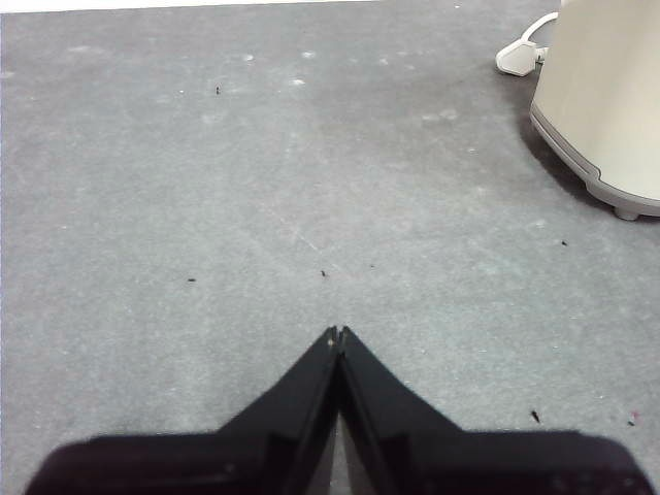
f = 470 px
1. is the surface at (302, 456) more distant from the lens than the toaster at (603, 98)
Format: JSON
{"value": false}
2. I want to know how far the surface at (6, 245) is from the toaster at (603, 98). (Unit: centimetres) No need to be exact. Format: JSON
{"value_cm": 36}
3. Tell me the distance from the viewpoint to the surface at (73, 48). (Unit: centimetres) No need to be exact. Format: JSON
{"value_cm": 52}
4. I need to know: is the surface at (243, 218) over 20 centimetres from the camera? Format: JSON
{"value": true}
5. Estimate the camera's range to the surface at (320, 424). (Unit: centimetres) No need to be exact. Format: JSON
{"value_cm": 9}
